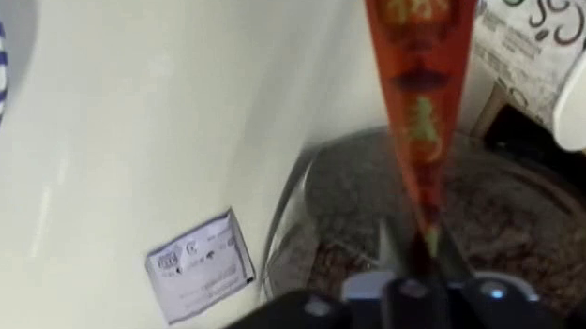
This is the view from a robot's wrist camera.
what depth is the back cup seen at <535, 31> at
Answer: 340 millimeters
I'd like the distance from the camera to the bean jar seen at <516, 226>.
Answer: 387 millimeters
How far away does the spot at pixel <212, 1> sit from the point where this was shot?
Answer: 323 millimeters
